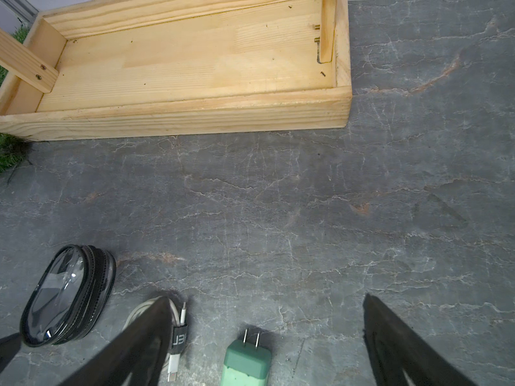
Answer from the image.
### If we only count the gripper's forward direction, how far is the green charger from the fingertips?
0.049 meters

### what sideways move puts the gripper in line with the green charger?
0.019 meters left

### Is moving up or moving down in the wrist cam view what aims the gripper at the green charger?
down

